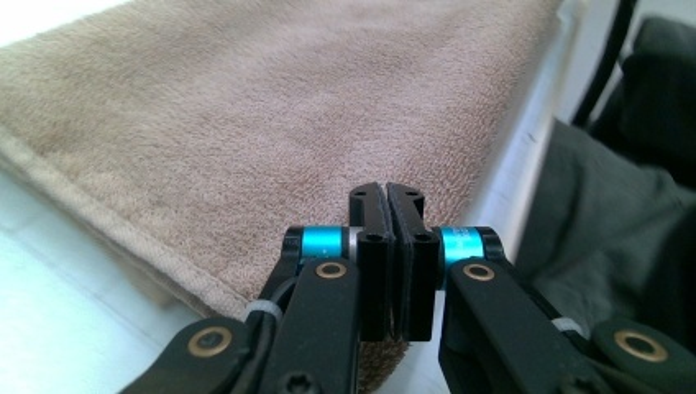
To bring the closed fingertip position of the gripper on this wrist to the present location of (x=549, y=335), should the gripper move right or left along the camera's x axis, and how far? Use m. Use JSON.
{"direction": "right", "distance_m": 0.022}

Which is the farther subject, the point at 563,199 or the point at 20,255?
the point at 563,199

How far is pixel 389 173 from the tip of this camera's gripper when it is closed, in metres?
0.054

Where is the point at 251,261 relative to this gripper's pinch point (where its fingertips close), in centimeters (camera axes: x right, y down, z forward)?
(-4.1, 1.4, 0.4)

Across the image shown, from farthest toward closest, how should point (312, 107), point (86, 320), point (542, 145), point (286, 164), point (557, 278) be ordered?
point (557, 278)
point (542, 145)
point (312, 107)
point (286, 164)
point (86, 320)

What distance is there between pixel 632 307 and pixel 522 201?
0.151 meters

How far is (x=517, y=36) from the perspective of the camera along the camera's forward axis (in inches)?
9.51

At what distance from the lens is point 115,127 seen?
6.58 inches

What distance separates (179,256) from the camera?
0.401ft

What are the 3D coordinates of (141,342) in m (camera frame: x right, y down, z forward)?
(-0.070, 0.049, 0.119)

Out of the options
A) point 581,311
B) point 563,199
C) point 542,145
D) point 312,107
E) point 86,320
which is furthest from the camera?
point 563,199

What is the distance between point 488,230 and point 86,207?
148 mm

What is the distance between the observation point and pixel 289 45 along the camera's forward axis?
22.4 cm

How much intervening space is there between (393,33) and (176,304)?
20.8cm

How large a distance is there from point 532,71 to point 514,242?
6.25 inches

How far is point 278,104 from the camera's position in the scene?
18.9cm

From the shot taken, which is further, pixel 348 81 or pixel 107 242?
pixel 348 81

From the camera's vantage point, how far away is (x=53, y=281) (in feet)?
0.418

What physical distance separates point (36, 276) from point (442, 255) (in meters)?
0.142

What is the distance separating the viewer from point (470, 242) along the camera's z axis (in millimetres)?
85

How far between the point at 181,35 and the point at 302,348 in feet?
0.725

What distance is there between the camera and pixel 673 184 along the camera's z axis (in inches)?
13.22

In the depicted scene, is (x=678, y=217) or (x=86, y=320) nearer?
(x=86, y=320)

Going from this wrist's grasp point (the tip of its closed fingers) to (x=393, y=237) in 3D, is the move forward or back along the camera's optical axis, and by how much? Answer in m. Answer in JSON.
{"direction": "back", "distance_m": 0.026}

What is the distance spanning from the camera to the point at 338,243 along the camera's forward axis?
0.282ft

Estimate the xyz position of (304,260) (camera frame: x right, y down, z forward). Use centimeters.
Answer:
(-1.0, 1.5, 8.5)

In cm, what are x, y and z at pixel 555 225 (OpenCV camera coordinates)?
(18.4, 2.5, 31.4)
